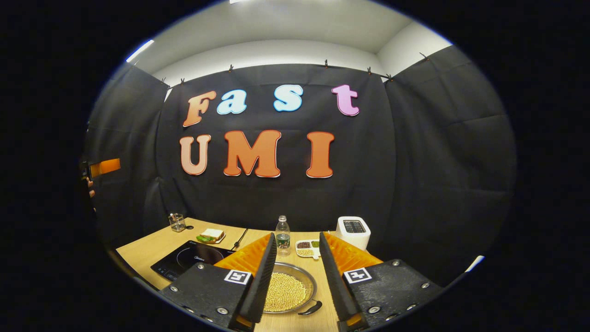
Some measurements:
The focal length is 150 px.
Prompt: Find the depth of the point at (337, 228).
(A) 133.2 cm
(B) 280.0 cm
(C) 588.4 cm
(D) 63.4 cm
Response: D

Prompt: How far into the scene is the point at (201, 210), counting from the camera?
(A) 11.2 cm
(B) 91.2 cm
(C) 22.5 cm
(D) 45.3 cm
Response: B

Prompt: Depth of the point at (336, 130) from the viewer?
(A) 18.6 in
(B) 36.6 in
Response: B

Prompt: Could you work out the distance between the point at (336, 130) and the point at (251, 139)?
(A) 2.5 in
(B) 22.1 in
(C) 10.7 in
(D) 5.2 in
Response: B

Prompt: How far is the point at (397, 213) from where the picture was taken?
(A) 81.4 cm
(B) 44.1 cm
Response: A

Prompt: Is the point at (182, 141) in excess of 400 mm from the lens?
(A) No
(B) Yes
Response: B

